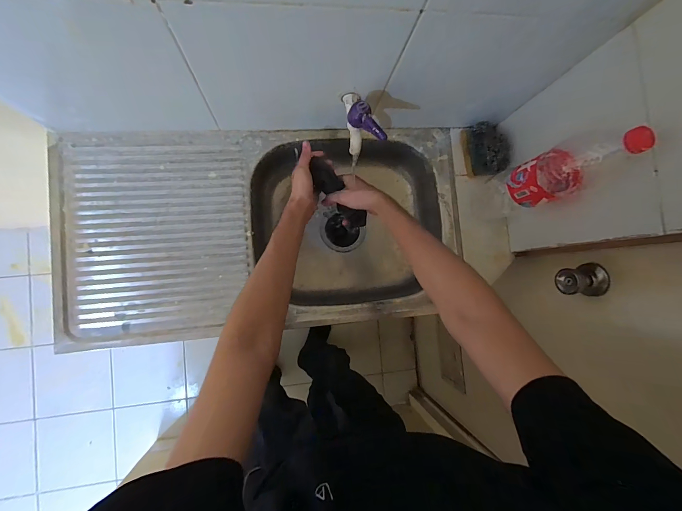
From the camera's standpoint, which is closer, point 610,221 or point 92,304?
point 610,221

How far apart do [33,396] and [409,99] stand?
187.7 cm

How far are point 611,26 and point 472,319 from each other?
1.475 feet

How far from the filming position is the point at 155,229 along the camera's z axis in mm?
605

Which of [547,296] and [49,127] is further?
[547,296]

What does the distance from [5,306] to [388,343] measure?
1.677 m

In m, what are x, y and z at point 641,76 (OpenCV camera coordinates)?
(0.406, -0.242, 0.420)

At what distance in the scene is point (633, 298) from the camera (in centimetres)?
61.5

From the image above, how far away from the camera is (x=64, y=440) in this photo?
133.2cm

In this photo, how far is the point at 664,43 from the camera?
394 millimetres

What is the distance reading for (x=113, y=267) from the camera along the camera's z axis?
0.586 m

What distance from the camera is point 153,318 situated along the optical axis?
1.931ft

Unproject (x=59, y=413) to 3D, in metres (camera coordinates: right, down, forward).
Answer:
(-1.224, 0.685, 1.354)

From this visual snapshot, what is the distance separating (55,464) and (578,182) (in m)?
2.051

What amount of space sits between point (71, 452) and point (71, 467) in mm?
57

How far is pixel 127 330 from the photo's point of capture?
0.581 meters

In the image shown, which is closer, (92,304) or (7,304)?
(92,304)

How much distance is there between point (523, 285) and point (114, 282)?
907mm

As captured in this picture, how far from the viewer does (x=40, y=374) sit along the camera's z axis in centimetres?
135.4

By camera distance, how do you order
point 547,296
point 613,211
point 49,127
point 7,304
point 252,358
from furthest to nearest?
point 7,304
point 547,296
point 49,127
point 613,211
point 252,358

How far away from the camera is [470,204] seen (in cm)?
69.0

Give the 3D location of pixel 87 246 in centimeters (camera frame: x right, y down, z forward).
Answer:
(-47.2, -1.6, 58.1)

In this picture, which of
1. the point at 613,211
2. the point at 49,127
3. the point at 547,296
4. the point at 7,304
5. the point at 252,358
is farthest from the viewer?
the point at 7,304
